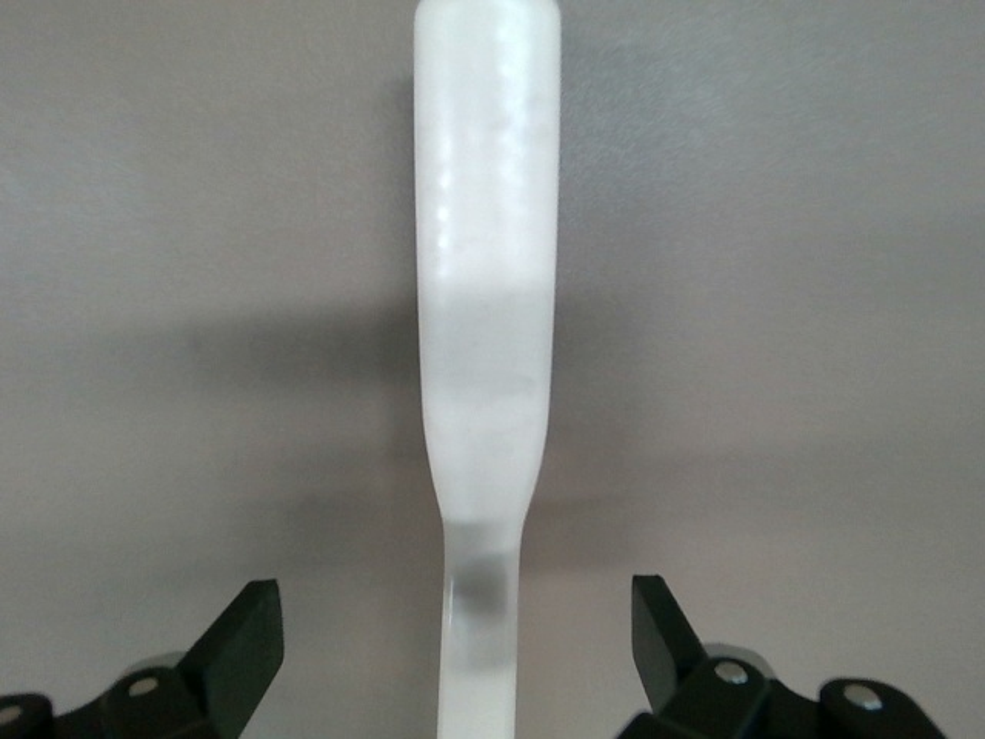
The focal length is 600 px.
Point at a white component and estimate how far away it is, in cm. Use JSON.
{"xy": [487, 54], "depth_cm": 14.3}
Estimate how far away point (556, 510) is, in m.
0.229
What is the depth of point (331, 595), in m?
0.241
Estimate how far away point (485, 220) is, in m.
0.153
